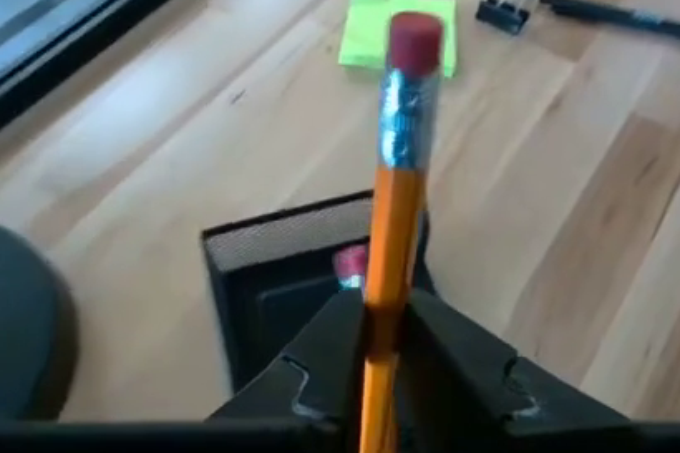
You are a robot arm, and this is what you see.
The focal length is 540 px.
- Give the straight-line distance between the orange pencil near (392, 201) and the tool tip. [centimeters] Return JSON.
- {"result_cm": 3.5}
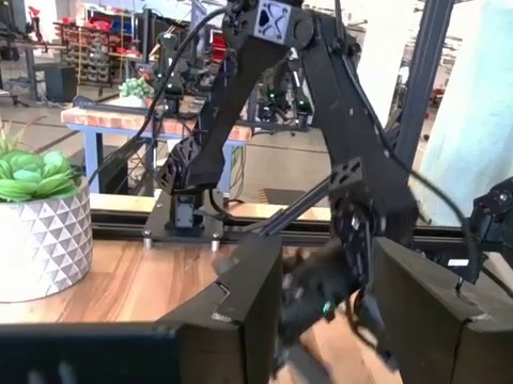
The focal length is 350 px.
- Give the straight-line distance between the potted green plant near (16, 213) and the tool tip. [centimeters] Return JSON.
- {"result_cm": 41.3}
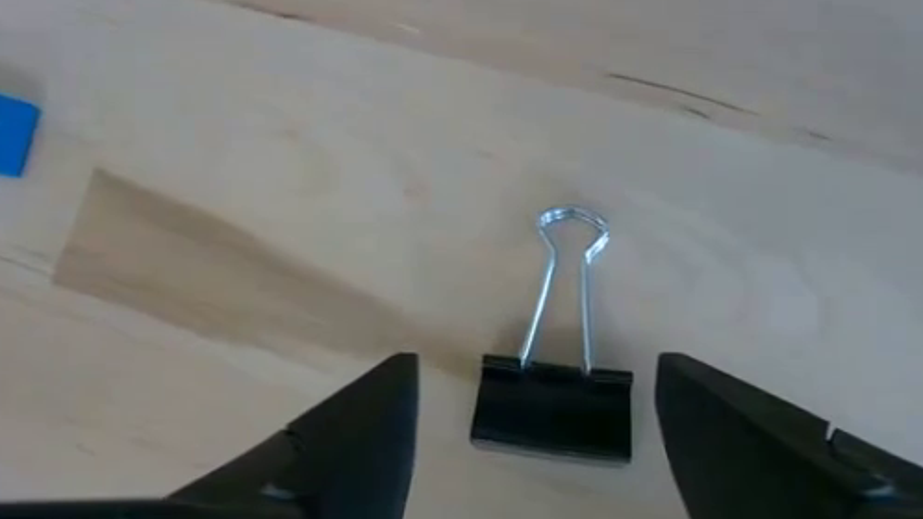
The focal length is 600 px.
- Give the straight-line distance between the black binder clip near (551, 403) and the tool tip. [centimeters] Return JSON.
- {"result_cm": 2.3}
